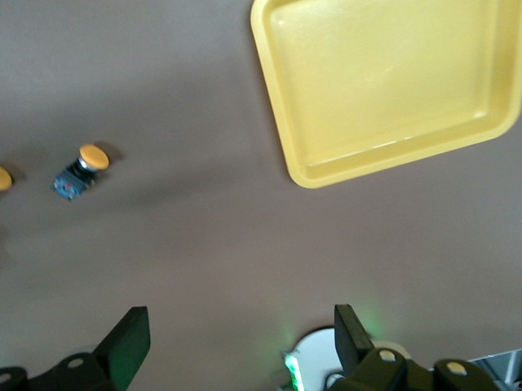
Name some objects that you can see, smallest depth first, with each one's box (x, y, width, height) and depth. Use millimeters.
small bottle with orange cap: [54, 144, 55, 56], 427 mm
yellow plastic tray: [251, 0, 271, 188], 429 mm

